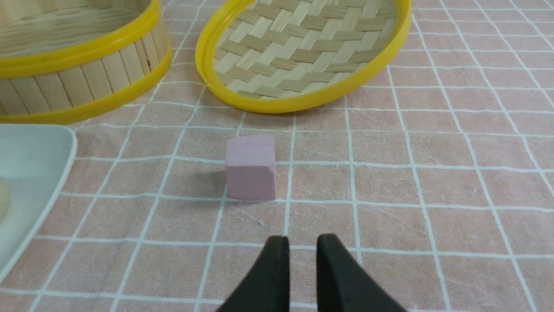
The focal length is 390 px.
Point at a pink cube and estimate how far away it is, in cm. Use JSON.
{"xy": [251, 150], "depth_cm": 27.8}
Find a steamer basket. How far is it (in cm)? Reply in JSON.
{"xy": [289, 52], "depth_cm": 42.3}
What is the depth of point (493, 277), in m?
0.240
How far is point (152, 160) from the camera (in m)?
0.324
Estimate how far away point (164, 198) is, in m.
0.294
